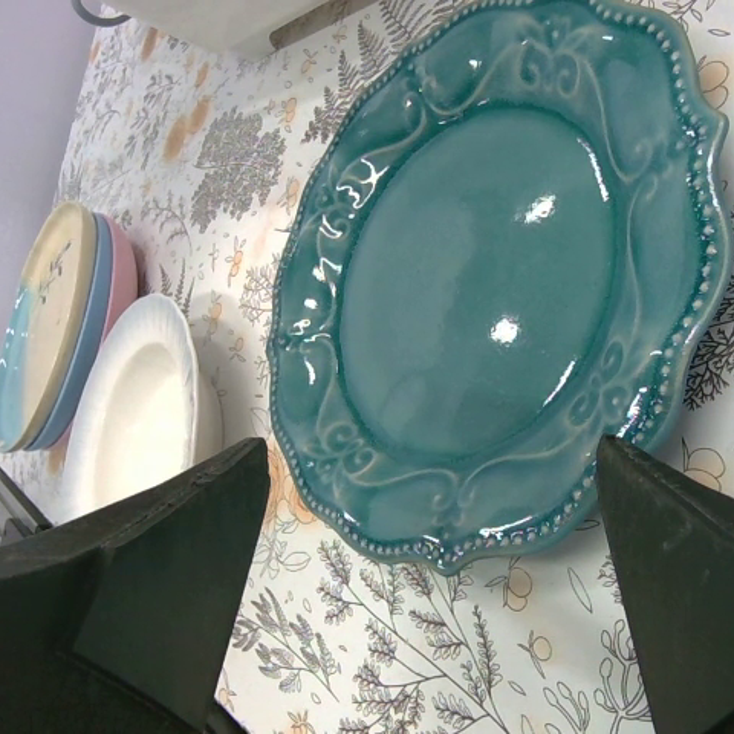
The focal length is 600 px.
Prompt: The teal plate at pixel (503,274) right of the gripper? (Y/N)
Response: Y

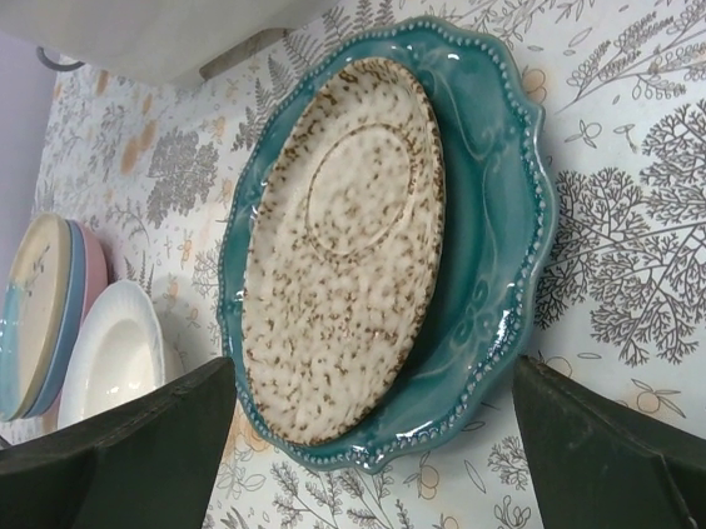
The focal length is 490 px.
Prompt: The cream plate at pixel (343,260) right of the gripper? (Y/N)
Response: N

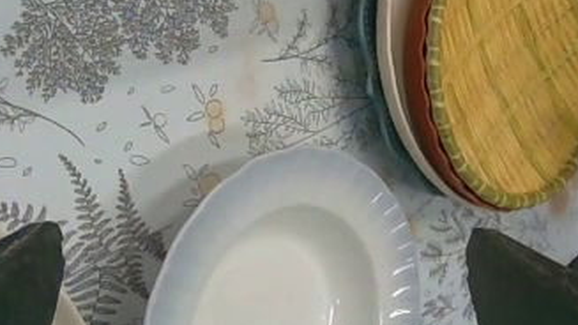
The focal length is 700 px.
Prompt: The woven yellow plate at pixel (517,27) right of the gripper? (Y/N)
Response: Y

